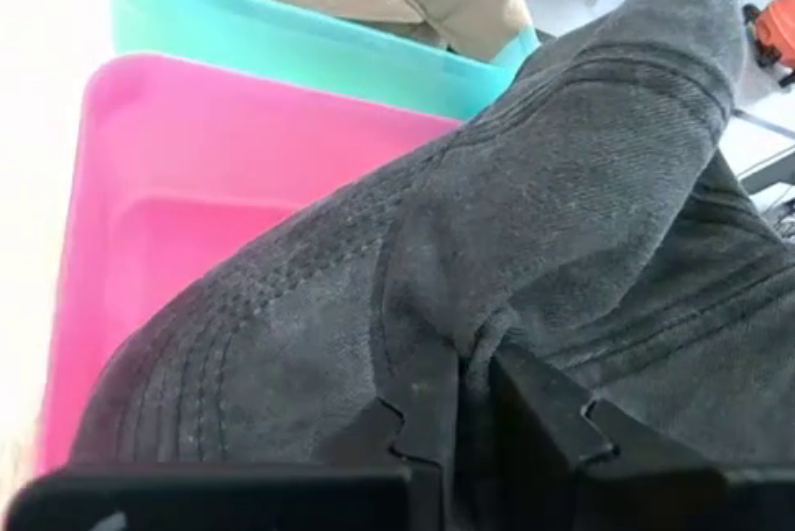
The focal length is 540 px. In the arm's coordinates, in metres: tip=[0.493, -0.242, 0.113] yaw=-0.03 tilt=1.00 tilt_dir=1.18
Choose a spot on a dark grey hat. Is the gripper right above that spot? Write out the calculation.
Dark grey hat: pixel (546, 209)
Spot straight below the gripper: (470, 355)
Error right in the picture ≈ 0.002 m
Error up in the picture ≈ 0.021 m
Picture right, in the arm's axes = (cos(yaw), sin(yaw)) = (cos(-0.03), sin(-0.03)) = (1.000, -0.030)
Picture up, in the arm's axes = (-sin(yaw), cos(yaw)) = (0.030, 1.000)
Move = error right × picture right + error up × picture up = 0.002 × (1.000, -0.030) + 0.021 × (0.030, 1.000) = (0.003, 0.021) m
Goal = tip + move = (0.493, -0.242) + (0.003, 0.021) = (0.496, -0.221) m
Distance to move = √(0.003² + 0.021²) = 0.021 m
Lined up (within 0.02 m)? 0.021 ≥ 0.02, so no
